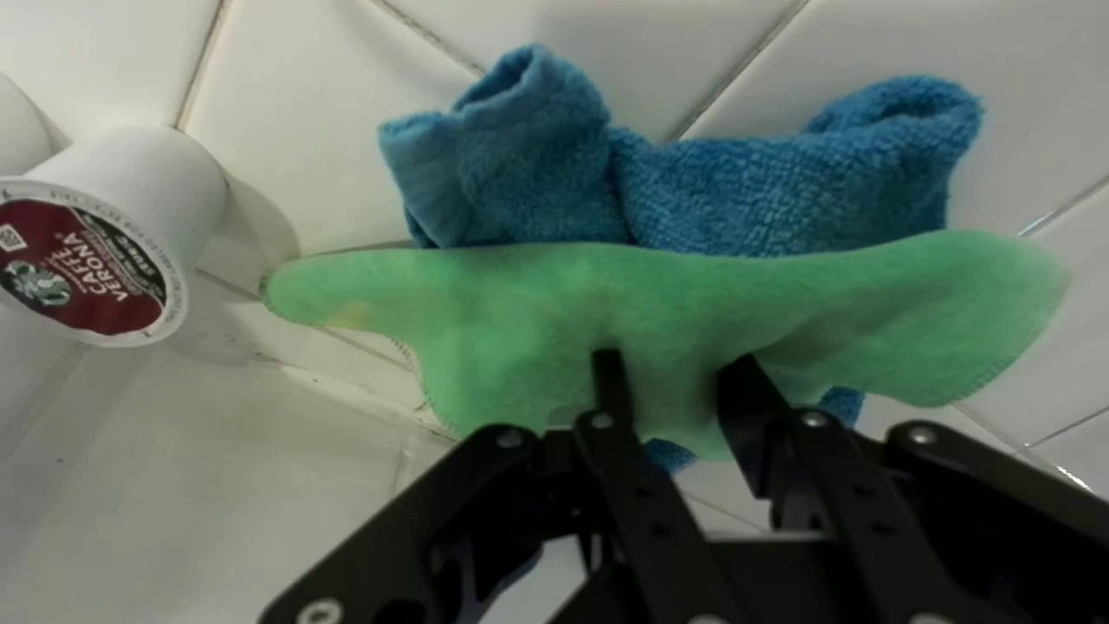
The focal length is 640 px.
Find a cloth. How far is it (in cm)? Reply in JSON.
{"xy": [710, 195], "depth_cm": 15.8}
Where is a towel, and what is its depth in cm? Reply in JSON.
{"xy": [658, 313], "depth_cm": 14.8}
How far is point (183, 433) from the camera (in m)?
0.216
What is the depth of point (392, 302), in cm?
17.2
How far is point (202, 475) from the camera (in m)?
0.214
